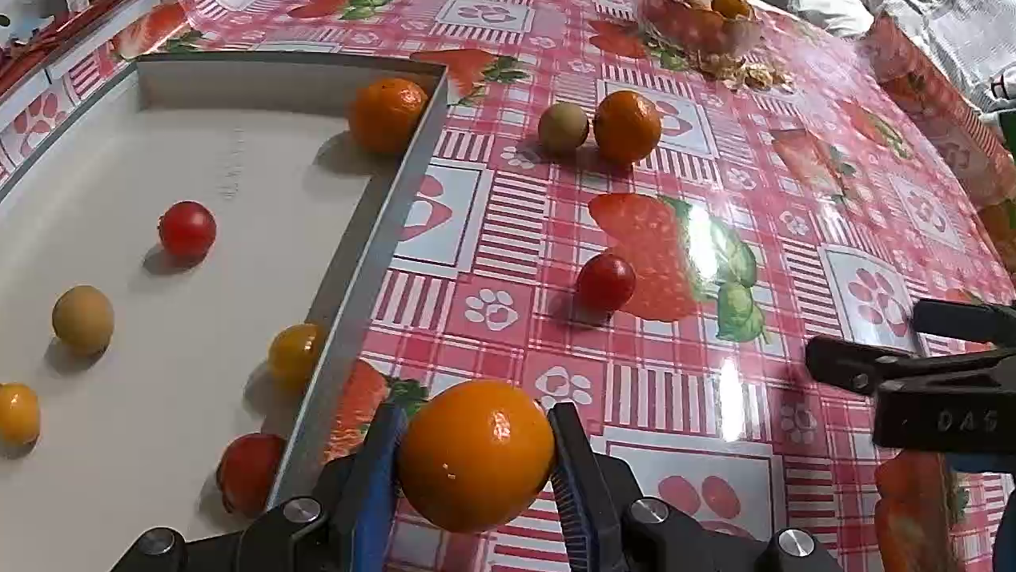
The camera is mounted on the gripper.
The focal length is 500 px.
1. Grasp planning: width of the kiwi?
2.5cm
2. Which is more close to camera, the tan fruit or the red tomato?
the tan fruit
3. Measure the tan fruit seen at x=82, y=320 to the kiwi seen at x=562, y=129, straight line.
22.5cm
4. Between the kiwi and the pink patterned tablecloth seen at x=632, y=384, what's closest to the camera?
the pink patterned tablecloth
